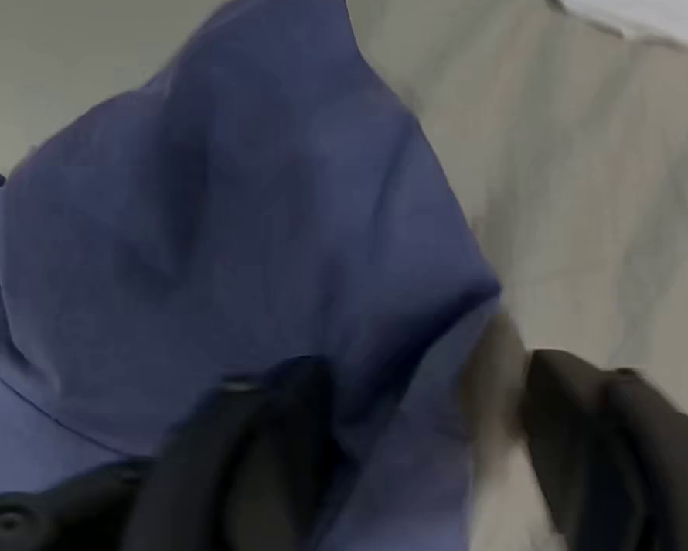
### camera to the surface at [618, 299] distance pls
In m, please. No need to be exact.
0.13 metres

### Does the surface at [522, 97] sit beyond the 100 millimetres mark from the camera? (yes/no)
yes

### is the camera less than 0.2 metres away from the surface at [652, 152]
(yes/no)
yes

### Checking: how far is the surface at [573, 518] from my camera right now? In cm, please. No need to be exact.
8 centimetres

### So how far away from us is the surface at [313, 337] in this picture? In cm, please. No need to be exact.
13 centimetres

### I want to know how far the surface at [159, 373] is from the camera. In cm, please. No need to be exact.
12 centimetres

